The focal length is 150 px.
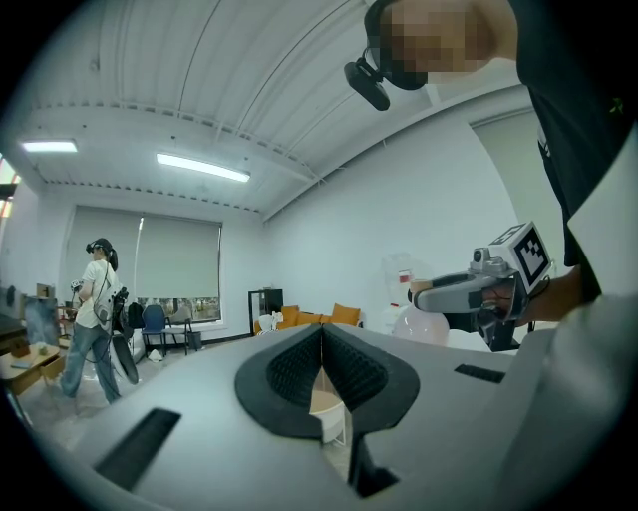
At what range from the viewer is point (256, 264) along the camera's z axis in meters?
3.758

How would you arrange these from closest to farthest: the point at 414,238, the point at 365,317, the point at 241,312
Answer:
the point at 414,238, the point at 365,317, the point at 241,312

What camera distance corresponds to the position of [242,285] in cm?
342.7

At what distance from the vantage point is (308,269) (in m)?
2.700

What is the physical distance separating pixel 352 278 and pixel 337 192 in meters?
1.386

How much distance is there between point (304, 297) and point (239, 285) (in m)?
1.803

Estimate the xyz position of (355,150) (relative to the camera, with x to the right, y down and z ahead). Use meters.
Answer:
(0.484, -1.455, 1.832)

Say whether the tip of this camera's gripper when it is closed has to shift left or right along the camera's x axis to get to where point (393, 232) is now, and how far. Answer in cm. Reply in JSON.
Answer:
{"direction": "right", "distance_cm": 84.3}

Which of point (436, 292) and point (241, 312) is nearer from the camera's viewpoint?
point (436, 292)

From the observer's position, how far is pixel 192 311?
2684 millimetres

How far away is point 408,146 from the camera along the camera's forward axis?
1493 mm

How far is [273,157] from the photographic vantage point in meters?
1.934

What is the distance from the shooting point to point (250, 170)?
2.272 m

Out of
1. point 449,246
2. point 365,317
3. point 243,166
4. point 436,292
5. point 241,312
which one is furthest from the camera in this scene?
point 241,312

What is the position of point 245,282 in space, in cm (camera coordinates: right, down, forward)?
(-187.5, 72.5, 349.1)

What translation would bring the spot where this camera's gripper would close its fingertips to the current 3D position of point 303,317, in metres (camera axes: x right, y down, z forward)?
(-0.300, 1.032, 2.313)

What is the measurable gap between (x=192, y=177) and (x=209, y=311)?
292.8 cm

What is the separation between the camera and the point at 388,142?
1.688m

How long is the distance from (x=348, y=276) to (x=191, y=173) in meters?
3.186

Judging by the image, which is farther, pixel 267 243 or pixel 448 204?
pixel 267 243

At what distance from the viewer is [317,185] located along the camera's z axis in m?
2.684

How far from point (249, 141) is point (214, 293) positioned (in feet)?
10.775

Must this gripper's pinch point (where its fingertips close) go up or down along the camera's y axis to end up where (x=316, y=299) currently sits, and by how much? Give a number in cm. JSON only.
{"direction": "down", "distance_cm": 73.3}

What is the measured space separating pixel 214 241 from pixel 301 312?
108.10 inches

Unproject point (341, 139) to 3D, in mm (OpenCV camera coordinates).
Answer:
(297, -1654, 1845)

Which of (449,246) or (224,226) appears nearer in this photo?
(449,246)

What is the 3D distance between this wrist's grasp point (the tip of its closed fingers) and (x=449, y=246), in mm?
1672
